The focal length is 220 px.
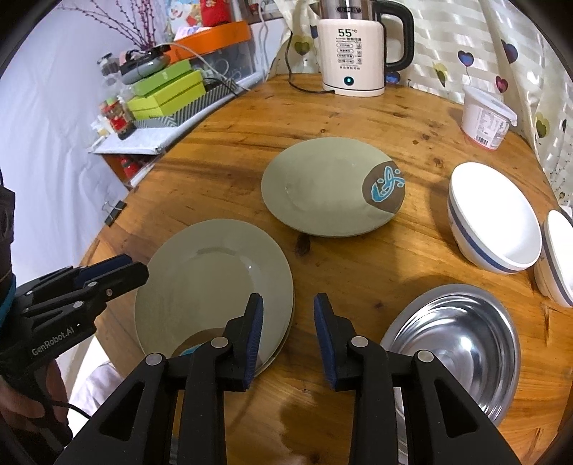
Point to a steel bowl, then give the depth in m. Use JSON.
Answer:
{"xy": [455, 347], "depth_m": 0.120}

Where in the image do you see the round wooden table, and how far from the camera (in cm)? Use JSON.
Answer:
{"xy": [358, 118], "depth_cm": 31.0}

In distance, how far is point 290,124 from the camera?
32.3 centimetres

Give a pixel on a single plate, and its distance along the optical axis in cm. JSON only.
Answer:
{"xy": [331, 188], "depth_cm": 22.2}

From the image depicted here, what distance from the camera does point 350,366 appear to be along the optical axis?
6.7cm

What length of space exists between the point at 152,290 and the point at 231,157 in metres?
0.21

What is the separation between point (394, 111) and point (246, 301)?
404mm

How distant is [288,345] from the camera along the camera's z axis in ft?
0.51

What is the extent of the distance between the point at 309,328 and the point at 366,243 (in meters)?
0.09

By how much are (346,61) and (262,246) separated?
40.2cm

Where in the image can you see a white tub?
(485, 120)

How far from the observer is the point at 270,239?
180 mm

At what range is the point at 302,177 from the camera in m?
0.23

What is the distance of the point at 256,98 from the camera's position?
1.392ft

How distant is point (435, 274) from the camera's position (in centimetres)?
16.1

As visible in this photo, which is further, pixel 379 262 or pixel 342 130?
pixel 342 130

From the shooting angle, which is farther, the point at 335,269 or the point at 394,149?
the point at 394,149

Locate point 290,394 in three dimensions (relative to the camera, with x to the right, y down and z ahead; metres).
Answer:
(0.003, 0.112, 0.134)

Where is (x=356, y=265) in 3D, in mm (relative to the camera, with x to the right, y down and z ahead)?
(60, 19, 180)

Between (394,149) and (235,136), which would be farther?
(235,136)

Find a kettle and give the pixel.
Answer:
(353, 48)

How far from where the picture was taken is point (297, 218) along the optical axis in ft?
0.65
